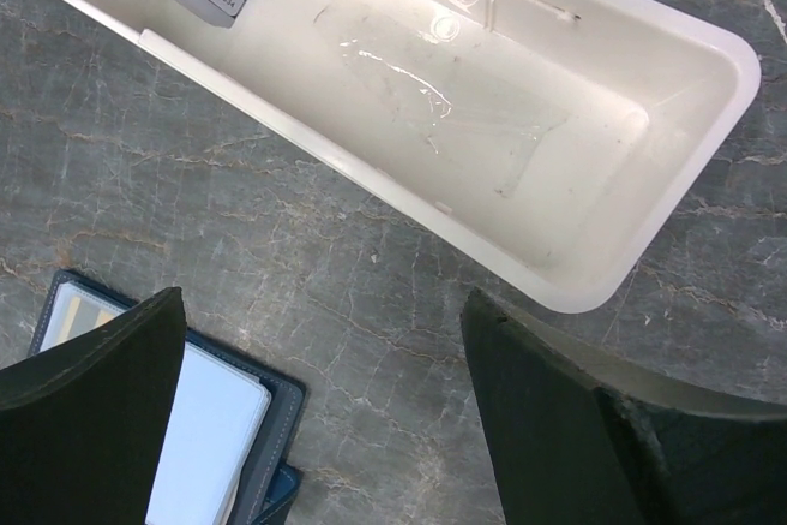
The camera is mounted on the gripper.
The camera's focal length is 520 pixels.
Q: Is the wallet less than 30 centimetres away from the gripper tips or not? (Y/N)
A: Y
Q: Relative to the gripper, how far over to the left or right is the long white plastic tray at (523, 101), in centimeters? Roughly is fine.
A: 9 centimetres to the right
Q: Tell me how much farther the gripper must advance to line up with the long white plastic tray. Measure in centimeters. Roughly is fine.
A: 11 centimetres
